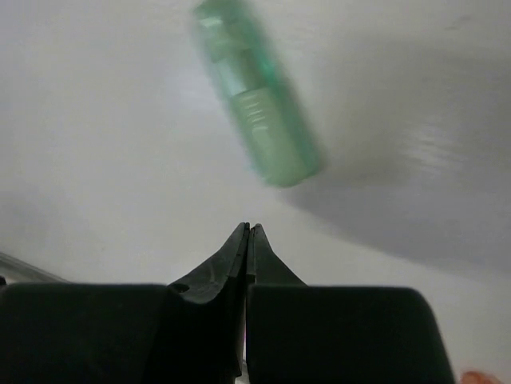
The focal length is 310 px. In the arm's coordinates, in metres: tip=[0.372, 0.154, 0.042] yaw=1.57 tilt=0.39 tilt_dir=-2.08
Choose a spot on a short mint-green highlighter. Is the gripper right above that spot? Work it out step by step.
Short mint-green highlighter: pixel (256, 92)
Spot straight below the gripper: (268, 196)
Offset right in the image ≈ -0.005 m
Offset up in the image ≈ 0.058 m
Image right, in the arm's axes = (cos(yaw), sin(yaw)) = (cos(1.57), sin(1.57)) = (0.001, 1.000)
Image up, in the arm's axes = (-sin(yaw), cos(yaw)) = (-1.000, 0.001)
Move = offset right × image right + offset up × image up = -0.005 × (0.001, 1.000) + 0.058 × (-1.000, 0.001) = (-0.058, -0.005) m
New position = tip + move = (0.372, 0.154) + (-0.058, -0.005) = (0.314, 0.149) m
Distance to move = √((-0.058)² + (-0.005)²) = 0.058 m
Lined up (within 0.02 m)? 0.058 ≥ 0.02, so no
